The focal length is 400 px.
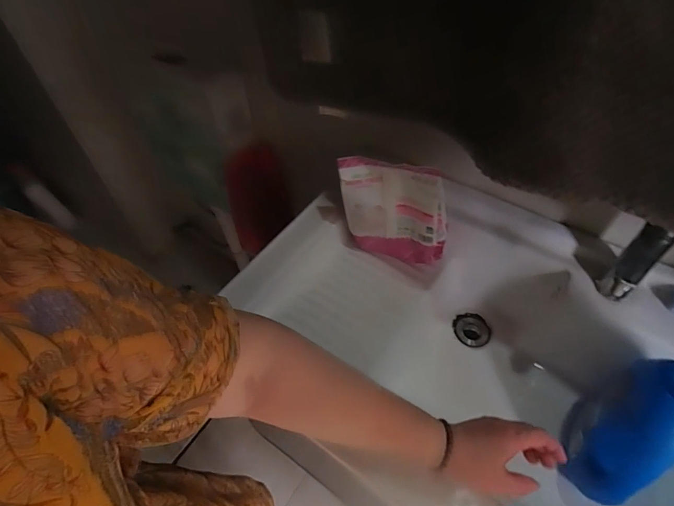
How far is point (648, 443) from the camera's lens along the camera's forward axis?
0.46 meters

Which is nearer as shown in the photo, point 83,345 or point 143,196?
point 83,345

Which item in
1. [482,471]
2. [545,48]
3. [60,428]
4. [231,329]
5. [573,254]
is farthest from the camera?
[573,254]

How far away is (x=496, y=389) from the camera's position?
687mm

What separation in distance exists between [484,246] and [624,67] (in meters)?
0.41

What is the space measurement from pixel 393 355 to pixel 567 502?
1.021 feet

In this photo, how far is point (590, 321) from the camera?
0.62m

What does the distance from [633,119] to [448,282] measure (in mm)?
454

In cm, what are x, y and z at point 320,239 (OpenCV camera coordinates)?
(-2.9, -2.4, 71.2)

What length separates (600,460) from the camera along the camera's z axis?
1.682ft

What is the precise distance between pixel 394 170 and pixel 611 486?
0.50 m

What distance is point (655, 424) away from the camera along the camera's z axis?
1.488ft

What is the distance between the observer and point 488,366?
712 millimetres

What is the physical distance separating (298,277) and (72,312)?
18.71 inches

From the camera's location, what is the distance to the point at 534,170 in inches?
17.21

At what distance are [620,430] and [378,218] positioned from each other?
43.3 centimetres

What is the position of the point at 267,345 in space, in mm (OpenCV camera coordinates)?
(-62, 81, 354)

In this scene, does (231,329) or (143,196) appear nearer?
(231,329)

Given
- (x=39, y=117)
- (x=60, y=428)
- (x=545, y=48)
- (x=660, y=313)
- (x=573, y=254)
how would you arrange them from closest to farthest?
(x=60, y=428), (x=545, y=48), (x=660, y=313), (x=573, y=254), (x=39, y=117)

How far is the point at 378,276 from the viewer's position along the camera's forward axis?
28.06 inches

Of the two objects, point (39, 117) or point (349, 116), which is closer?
point (349, 116)

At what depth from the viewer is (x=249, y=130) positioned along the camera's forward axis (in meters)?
0.95

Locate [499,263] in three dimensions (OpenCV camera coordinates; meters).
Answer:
(0.296, 0.019, 0.730)
